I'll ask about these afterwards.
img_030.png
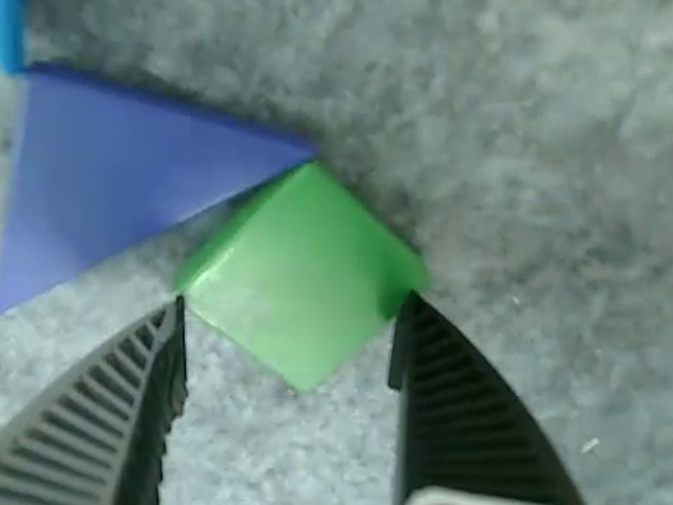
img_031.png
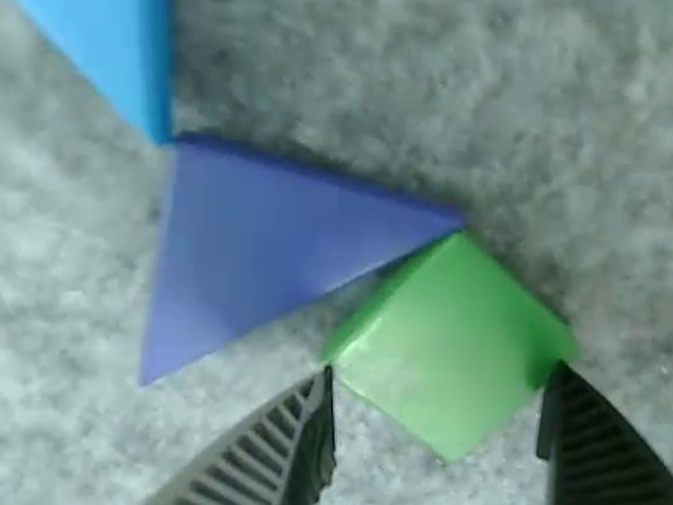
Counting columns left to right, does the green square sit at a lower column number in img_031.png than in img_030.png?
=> no
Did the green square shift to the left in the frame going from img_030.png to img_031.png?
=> no
